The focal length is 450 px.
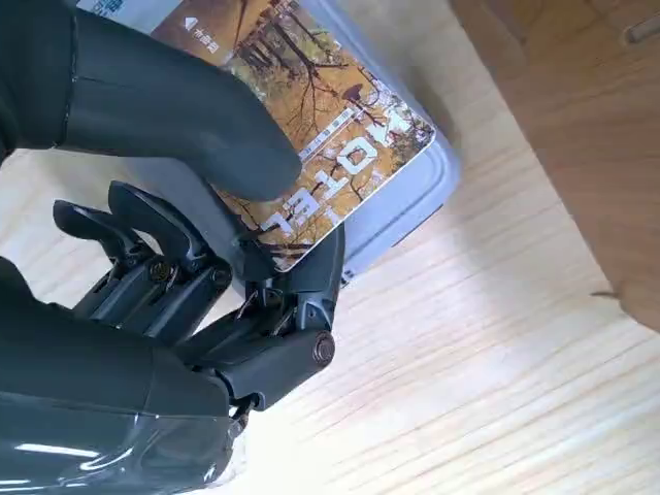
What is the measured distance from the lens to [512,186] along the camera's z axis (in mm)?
184

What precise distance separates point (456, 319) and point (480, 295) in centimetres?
1.4

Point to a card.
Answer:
(338,124)

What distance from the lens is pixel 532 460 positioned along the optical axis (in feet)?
0.671

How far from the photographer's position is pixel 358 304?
189mm

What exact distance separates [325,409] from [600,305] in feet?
0.406

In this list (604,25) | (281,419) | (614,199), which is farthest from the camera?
(281,419)

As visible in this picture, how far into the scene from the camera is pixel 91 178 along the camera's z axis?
17.5 centimetres

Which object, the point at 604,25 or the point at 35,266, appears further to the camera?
the point at 35,266

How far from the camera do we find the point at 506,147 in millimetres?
182

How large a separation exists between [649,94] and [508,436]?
151 mm

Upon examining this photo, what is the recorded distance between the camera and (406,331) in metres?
0.192

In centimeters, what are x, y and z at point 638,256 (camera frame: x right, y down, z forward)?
(10.3, 0.3, 15.7)

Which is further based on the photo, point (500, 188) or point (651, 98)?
point (500, 188)

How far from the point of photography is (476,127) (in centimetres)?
18.0

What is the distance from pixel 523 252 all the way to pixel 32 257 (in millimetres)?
205

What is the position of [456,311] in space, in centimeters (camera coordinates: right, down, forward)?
(5.2, 2.7, 19.0)

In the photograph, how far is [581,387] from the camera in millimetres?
198
